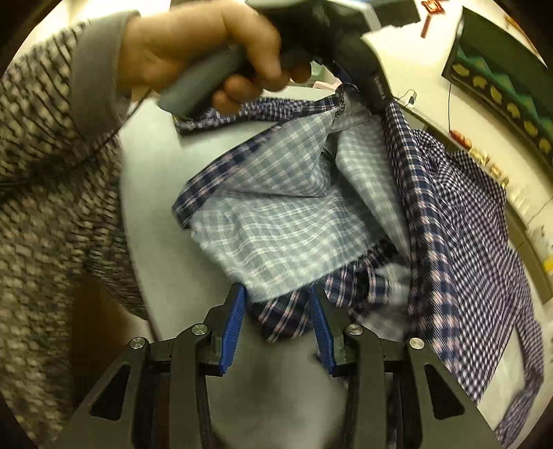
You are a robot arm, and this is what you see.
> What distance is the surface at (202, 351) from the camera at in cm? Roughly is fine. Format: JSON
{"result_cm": 7}
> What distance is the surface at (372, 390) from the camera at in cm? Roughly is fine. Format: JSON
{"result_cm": 4}
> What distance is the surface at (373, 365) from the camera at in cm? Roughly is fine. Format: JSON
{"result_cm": 5}
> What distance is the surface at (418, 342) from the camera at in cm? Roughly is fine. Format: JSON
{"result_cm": 6}
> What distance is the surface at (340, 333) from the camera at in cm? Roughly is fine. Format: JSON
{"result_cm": 7}
